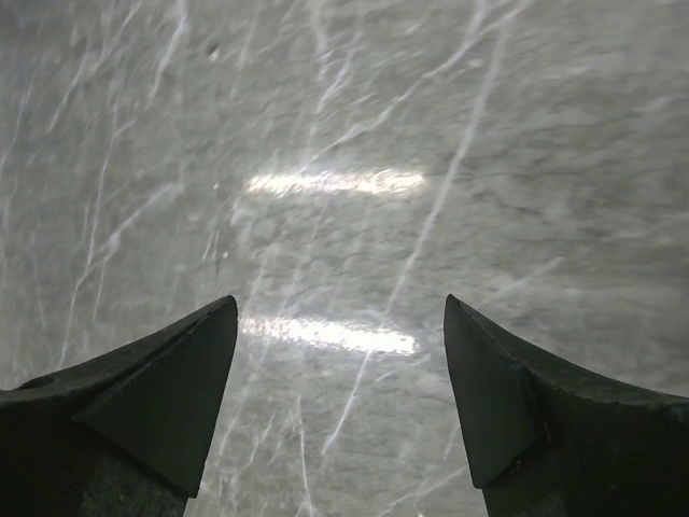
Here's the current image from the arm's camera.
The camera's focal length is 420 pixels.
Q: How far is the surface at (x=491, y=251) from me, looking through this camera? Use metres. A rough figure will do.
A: ~0.27m
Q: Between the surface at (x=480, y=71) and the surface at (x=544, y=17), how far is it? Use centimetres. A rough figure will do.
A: ~5cm
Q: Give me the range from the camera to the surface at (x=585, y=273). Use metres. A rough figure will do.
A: ~0.26m
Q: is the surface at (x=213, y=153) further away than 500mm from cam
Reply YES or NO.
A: NO
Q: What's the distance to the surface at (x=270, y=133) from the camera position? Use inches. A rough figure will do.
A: ~13in
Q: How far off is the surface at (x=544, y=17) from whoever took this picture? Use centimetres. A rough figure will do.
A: ~25cm
